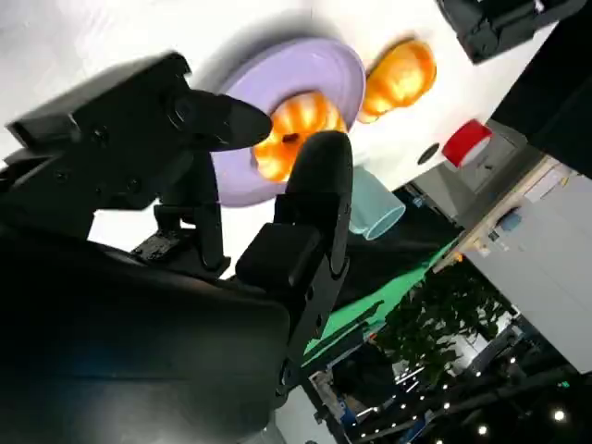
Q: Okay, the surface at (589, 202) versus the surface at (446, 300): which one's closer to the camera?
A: surface at (589, 202)
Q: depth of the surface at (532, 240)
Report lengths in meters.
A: 2.15
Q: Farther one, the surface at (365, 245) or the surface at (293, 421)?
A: surface at (293, 421)
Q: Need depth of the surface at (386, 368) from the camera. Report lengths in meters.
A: 3.46
